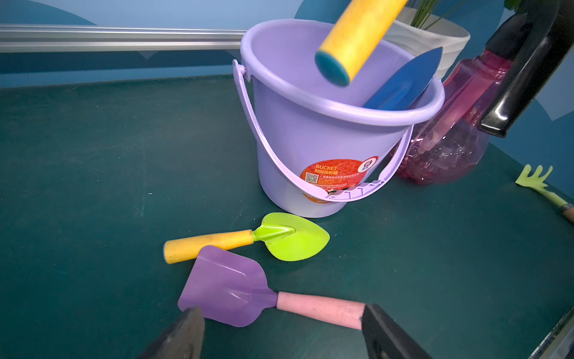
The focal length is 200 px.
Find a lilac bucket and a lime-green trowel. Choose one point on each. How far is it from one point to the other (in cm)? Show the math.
Lilac bucket: pixel (326, 140), depth ≈ 16.9 cm
Lime-green trowel: pixel (294, 238), depth ≈ 25.0 cm
Difference across the image ≈ 9.7 cm
Depth difference = 25.0 - 16.9 = 8.1 cm
Distance = sqrt(difference across the image^2 + depth difference^2) = sqrt(9.7^2 + 8.1^2) = 12.6 cm
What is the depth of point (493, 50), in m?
0.244
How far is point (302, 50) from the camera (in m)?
0.267
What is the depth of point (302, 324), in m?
0.218
